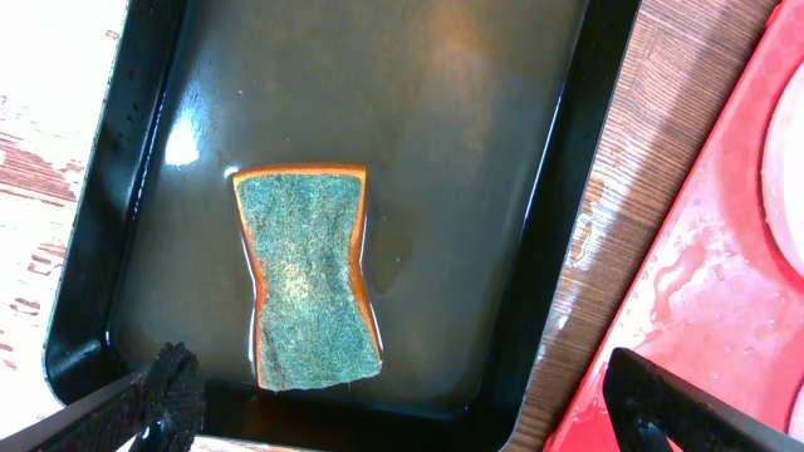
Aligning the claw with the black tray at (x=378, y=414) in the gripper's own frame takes 1.1 cm to the left and 10.1 cm down.
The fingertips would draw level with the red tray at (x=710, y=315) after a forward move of 12.7 cm.
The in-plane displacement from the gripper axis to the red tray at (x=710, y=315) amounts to 18.9 cm to the right and 8.5 cm down.
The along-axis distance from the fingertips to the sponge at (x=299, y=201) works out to 8.1 cm.
